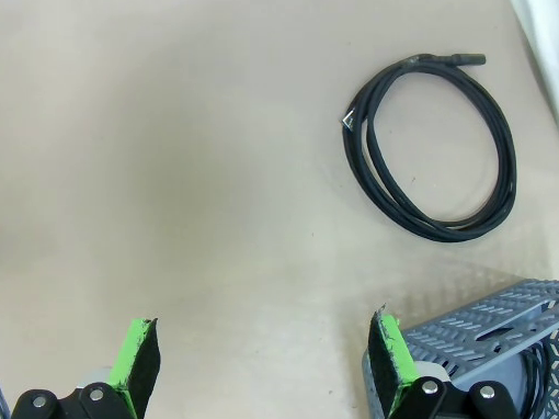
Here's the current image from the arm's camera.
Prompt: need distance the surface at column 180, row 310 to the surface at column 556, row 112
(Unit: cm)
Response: 42.6

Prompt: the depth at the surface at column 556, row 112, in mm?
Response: 352

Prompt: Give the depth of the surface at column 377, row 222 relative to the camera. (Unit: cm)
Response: 31.3

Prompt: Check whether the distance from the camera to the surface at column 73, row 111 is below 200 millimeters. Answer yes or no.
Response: No.

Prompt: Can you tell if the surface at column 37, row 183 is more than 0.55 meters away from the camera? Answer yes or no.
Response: No.

